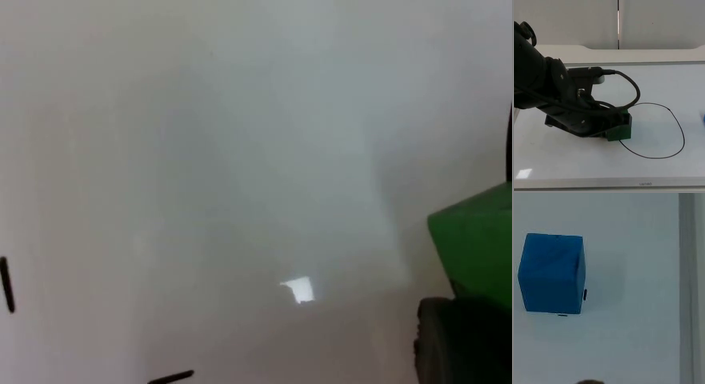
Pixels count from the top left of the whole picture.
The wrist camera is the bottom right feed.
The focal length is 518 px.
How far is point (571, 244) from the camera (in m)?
0.446
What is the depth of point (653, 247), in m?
0.515
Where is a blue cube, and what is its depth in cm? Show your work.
Location: (552, 272)
Edges: (550, 312), (554, 235)
Size in pixels = √((554 - 550)² + (312 - 235)²) = 77 px
True size ≈ 6.8 cm
Distance from the camera = focal length × true size / size in pixels = 518 × 6.8 / 77 = 45.7 cm
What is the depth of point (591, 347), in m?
0.440
